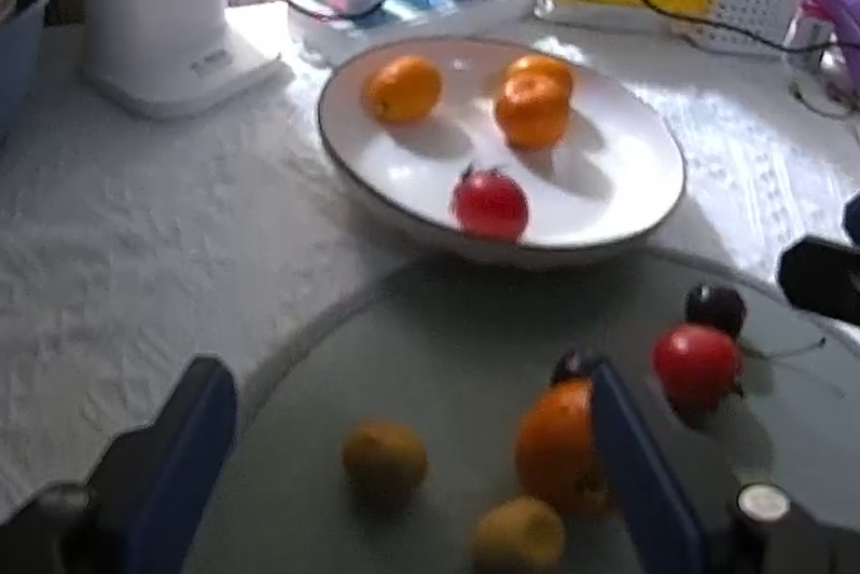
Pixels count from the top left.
Which of the two gets the larger horizontal pixel coordinate, the larger orange @ (559, 465) or the small dull orange fruit @ (403, 91)? Answer in JSON.
Answer: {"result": "the larger orange"}
If a person described the small orange citrus fruit @ (535, 62) as being to the left of the small dull orange fruit @ (403, 91) here, did they make an error? Answer in JSON.
Answer: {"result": "yes"}
Is it correct to say that the small orange citrus fruit @ (535, 62) sits farther from the camera than the larger orange @ (559, 465)? Answer in JSON.
Answer: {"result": "yes"}
